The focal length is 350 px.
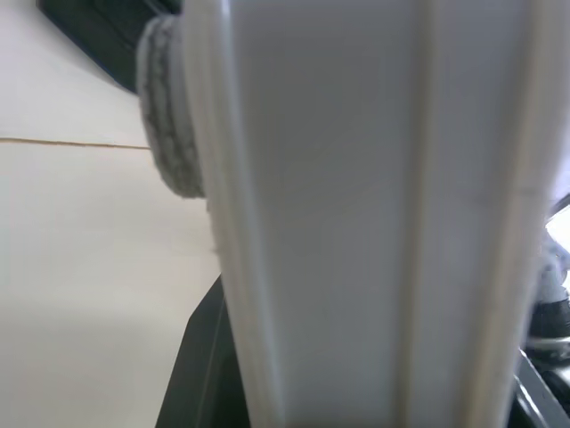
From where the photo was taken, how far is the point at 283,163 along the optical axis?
2.04 inches

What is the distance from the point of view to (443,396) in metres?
0.062

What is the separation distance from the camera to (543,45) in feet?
0.153

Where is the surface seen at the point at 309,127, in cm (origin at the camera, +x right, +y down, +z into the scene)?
(0.4, -1.3, 5.1)

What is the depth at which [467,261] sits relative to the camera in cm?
5.5

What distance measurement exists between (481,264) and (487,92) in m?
0.026

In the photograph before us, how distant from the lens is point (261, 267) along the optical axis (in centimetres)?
5.5

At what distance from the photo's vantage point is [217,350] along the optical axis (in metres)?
0.062

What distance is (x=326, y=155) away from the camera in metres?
0.052

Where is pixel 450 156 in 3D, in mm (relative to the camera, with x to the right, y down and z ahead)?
(24, -9, 51)

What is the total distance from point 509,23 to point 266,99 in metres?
0.034

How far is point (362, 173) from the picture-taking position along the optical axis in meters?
0.052

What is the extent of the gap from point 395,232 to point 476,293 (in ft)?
0.055

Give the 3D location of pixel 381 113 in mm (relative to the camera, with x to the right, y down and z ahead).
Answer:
(14, -15, 50)

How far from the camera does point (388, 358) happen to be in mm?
60

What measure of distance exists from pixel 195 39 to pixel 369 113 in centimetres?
2.6
